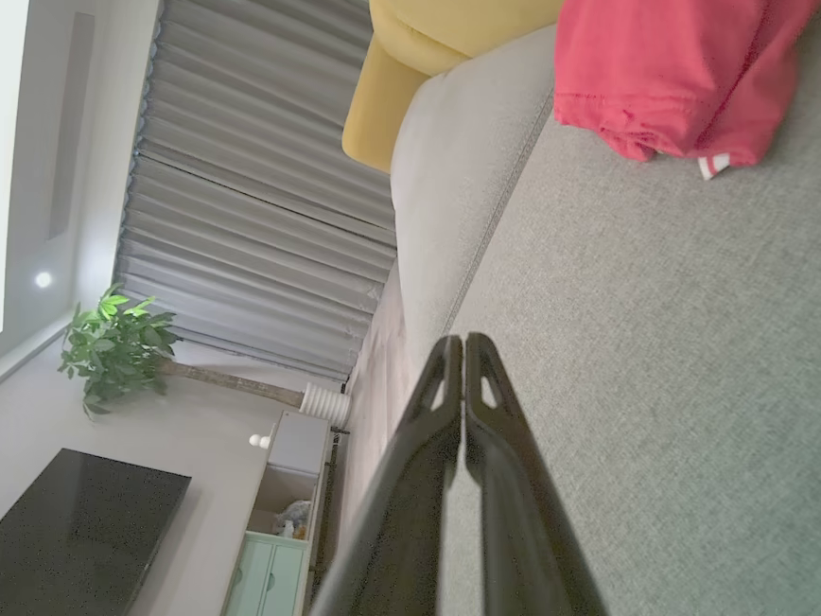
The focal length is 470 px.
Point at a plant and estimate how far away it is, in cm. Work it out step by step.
Position in the image: (119, 340)
Opposite edges: (59, 366), (168, 329)
Size in the image = √((168 − 59)² + (366 − 329)²) = 115 px
Physical size ≈ 70.6 cm
Distance from the camera = focal length × physical size / size in the image = 470 × 70.6 / 115 = 288.5 cm
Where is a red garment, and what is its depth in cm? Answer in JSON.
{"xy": [690, 7], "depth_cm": 16.1}
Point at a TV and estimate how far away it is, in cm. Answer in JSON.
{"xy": [61, 562], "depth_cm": 200.5}
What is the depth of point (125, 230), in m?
3.544
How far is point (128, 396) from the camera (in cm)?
312.0
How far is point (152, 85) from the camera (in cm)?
320.8
